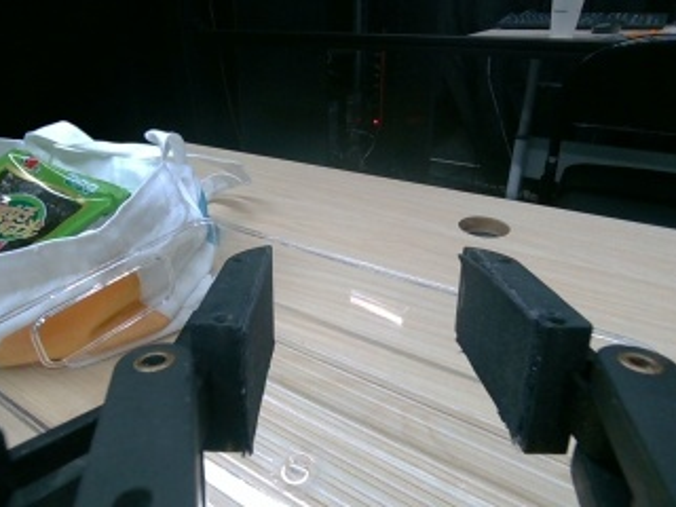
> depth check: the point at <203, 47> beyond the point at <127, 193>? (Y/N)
Y
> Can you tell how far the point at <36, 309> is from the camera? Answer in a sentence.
Looking through the camera, the point at <36, 309> is about 24.6 cm away.
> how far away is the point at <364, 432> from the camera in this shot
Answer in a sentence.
From the viewpoint of this photo, the point at <364, 432> is 24.6 cm away.
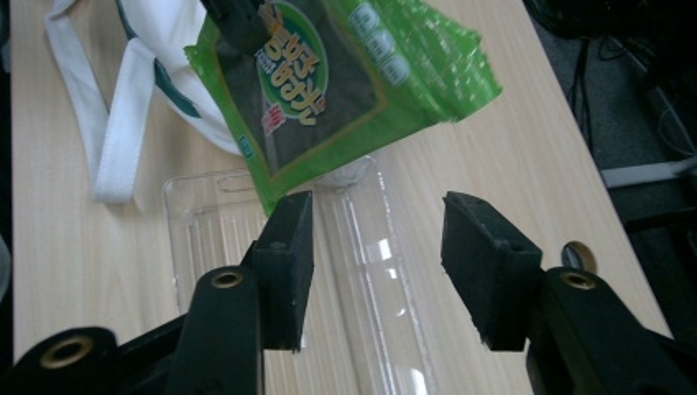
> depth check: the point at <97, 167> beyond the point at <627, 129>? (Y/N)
N
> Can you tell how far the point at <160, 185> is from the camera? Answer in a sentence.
Looking through the camera, the point at <160, 185> is about 31.2 cm away.
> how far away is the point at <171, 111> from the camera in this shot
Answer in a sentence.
From the viewpoint of this photo, the point at <171, 111> is 33.5 cm away.
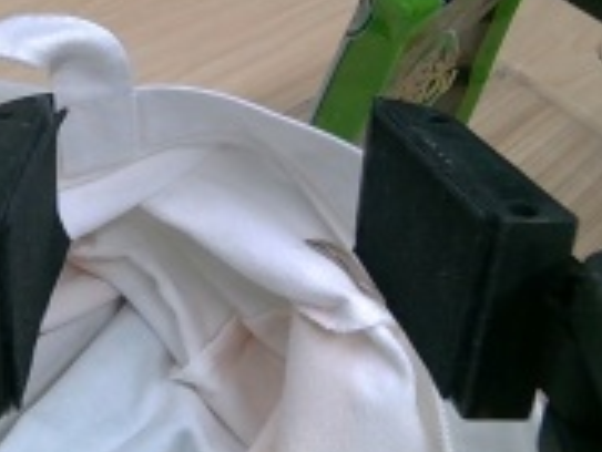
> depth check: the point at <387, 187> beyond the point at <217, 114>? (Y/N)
N
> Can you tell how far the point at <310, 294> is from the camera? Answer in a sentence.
Looking through the camera, the point at <310, 294> is about 21.7 cm away.
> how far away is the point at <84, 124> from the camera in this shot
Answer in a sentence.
From the viewpoint of this photo, the point at <84, 124> is 19.9 cm away.
